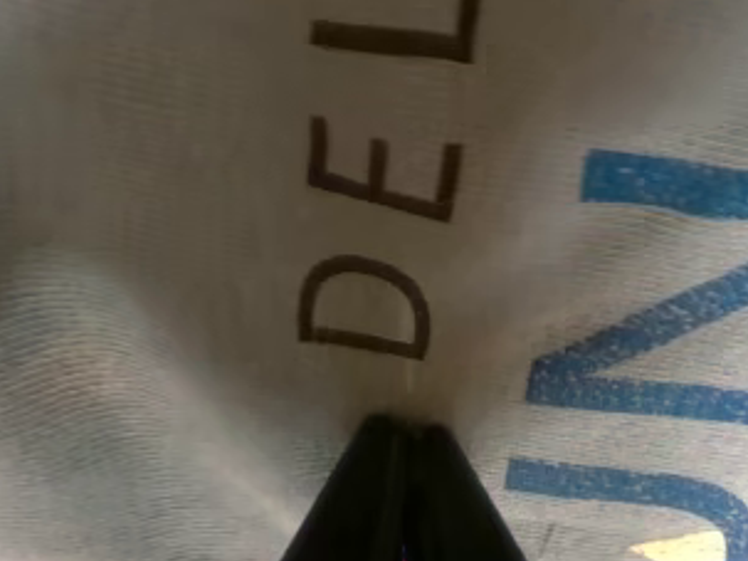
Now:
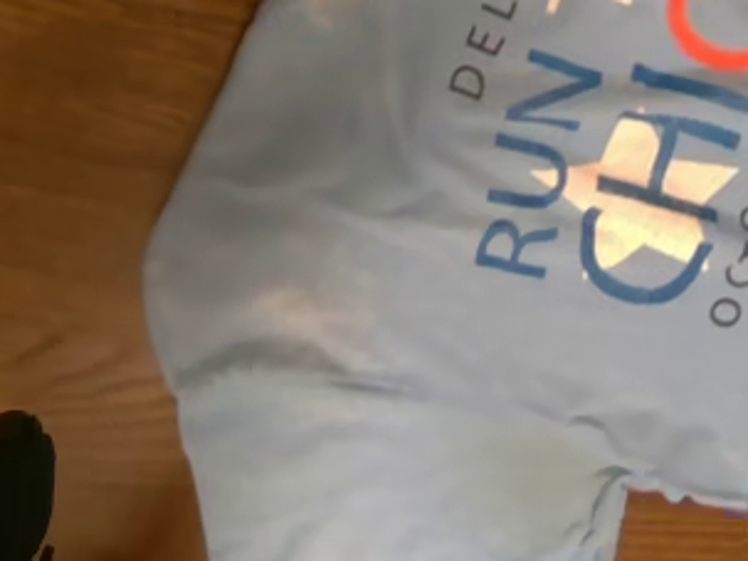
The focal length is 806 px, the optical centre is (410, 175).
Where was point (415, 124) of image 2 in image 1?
[125, 504]
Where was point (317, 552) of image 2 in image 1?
out of view
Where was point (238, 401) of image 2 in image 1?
out of view
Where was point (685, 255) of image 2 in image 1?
out of view
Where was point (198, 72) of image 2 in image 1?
out of view
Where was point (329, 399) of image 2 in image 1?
out of view
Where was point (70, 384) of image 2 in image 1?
out of view
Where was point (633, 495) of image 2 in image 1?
out of view
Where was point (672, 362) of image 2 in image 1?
out of view
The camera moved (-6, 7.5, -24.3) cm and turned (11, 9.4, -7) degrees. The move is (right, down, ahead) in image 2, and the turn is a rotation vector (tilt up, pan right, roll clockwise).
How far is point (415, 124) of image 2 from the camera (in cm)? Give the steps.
Same point in image 1: (125, 504)
Lens distortion: small
Corrected for the turn = (125, 504) rotated by (-11, -9.4, 7) degrees = (-134, 686)
Disparity in y = 686 - 124 = 562 px
Pixels from centre = 686 - 175 = 511 px
Depth = (focal length * move down - pixels from centre * move ahead) / disparity = (806 * 7.5 - 511 * (-24.3)) / 562 = (6045 - (-12417.3)) / 562 = 18462.3 / 562 = 32.9 cm
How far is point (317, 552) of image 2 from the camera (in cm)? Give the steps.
Same point in image 1: out of view, so can't triangulate
Depth by eye ~ 39.3 cm
